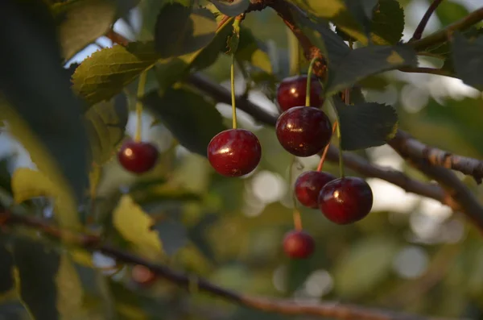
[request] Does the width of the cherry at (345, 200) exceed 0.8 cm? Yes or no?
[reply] yes
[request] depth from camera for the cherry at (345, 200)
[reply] 32.2 cm
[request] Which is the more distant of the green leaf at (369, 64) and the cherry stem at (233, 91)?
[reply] the cherry stem
